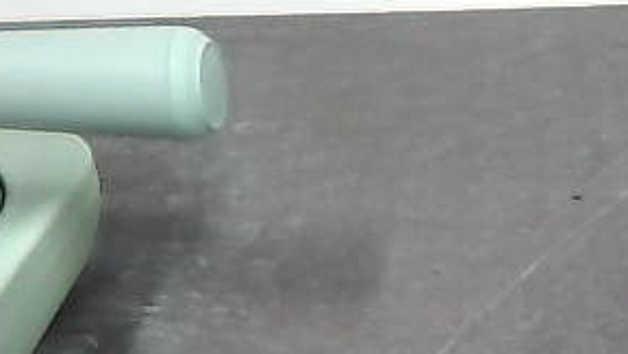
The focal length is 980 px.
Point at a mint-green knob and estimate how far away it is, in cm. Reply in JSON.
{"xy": [151, 81], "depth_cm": 26.2}
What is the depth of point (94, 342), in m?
0.360
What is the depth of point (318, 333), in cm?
36.3
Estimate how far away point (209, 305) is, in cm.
37.9
